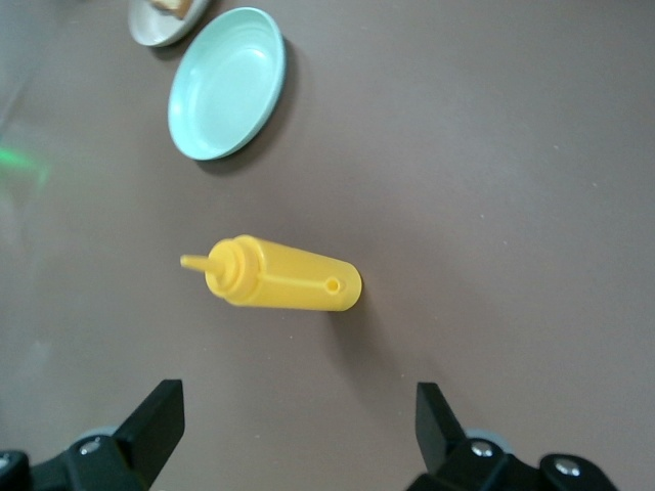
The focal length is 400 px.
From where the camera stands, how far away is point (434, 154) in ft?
1.156

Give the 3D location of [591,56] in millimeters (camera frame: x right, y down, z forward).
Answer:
(198, -145, 298)

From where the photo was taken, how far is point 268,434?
0.398 meters

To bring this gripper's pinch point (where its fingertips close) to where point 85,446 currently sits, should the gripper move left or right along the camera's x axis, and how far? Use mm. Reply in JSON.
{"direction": "left", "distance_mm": 54}

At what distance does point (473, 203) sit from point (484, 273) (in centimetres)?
5.9

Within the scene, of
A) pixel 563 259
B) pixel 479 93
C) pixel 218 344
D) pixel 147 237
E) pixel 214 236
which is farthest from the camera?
pixel 147 237

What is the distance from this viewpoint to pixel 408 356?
333 mm

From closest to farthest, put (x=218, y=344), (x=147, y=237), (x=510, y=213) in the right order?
(x=510, y=213) → (x=218, y=344) → (x=147, y=237)

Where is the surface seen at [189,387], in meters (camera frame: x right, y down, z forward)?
(-0.167, 0.167, 0.470)

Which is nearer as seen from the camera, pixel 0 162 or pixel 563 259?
pixel 563 259

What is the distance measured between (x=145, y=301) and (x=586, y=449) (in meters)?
0.513

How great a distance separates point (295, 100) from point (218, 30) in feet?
0.572

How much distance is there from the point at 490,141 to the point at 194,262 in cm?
25.2

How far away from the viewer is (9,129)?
92.5 cm

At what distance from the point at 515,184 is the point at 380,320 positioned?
15.9cm

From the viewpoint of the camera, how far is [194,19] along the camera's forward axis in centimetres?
56.8

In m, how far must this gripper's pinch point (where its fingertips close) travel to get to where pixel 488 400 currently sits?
0.193

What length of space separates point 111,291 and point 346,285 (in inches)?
16.75

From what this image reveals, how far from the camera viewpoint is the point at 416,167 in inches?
14.16

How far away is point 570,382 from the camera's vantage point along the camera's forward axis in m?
0.272

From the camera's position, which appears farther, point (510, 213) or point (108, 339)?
point (108, 339)

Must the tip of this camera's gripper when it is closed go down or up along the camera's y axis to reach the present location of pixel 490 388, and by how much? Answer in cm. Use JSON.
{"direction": "down", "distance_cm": 4.6}

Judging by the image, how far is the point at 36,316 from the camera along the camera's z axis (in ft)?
2.310

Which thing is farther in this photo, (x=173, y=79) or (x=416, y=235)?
(x=173, y=79)

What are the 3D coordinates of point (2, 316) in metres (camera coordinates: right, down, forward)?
(-0.651, 0.138, 0.780)

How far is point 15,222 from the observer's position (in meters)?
0.822

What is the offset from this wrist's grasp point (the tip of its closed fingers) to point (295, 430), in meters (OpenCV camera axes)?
(-0.023, 0.118, 0.218)
